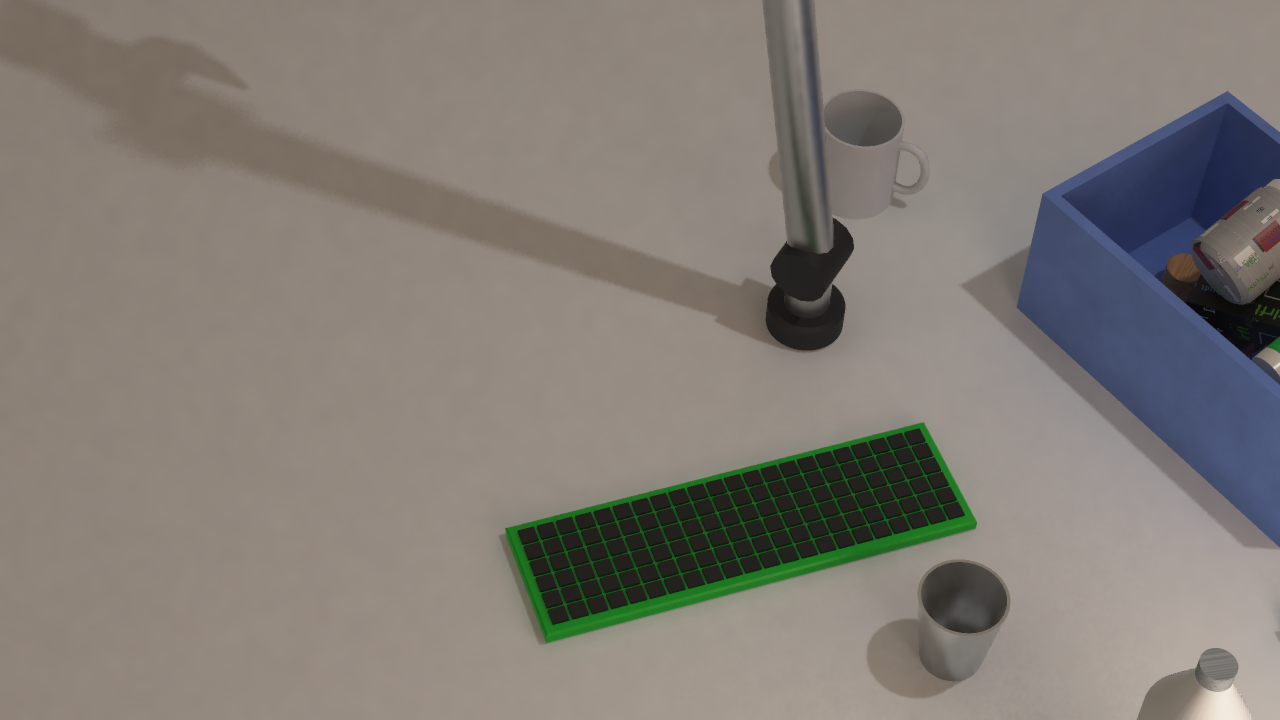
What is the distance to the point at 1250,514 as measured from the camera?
7.565 ft

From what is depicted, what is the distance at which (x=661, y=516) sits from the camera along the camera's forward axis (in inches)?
89.39

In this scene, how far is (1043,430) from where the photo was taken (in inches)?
93.53

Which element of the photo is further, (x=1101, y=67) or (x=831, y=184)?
(x=1101, y=67)

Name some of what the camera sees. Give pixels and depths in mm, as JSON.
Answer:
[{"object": "keyboard", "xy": [736, 531], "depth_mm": 2262}, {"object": "mug", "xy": [866, 153], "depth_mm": 2481}]

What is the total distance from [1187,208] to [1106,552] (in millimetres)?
462

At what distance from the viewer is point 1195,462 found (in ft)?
7.685

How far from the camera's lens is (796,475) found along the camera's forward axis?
231.1 centimetres

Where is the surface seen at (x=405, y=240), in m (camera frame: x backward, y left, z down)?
(-2.516, 0.248, -0.127)

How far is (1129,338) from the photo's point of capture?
2.341 meters

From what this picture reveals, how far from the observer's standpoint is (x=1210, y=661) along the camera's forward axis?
1831mm

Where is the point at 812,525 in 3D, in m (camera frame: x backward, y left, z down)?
(-2.269, -0.165, 0.158)

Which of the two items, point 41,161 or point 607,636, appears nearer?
point 607,636

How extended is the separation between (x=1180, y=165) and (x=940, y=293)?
281 millimetres

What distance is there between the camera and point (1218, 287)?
233.0cm

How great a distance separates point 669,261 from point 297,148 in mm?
435

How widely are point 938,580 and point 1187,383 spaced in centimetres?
34.0

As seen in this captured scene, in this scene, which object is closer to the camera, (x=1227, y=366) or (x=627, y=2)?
(x=1227, y=366)
